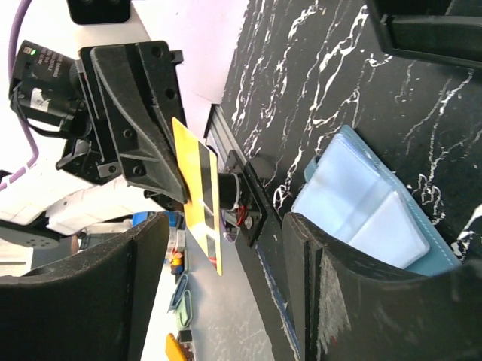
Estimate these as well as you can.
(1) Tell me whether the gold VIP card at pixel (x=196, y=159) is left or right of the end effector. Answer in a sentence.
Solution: Relative to the end effector, the gold VIP card at pixel (x=196, y=159) falls on the left.
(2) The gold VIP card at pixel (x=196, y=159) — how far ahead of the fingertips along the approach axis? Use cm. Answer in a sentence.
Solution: Projected onto the approach axis, the distance from the fingertips to the gold VIP card at pixel (x=196, y=159) comes to 2.6 centimeters.
